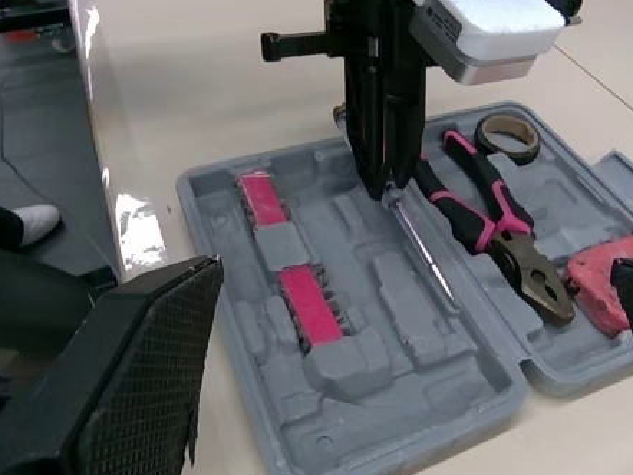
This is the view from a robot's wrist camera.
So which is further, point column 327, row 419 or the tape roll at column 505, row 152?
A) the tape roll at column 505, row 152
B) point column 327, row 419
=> A
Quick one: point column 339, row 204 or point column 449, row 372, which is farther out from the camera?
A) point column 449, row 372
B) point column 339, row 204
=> B
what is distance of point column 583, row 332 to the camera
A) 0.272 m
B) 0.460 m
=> A
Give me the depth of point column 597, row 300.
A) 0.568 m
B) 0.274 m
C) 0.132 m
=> B
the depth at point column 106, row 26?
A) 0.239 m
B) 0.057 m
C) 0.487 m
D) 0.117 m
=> C
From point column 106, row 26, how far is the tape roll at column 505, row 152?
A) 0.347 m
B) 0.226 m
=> A
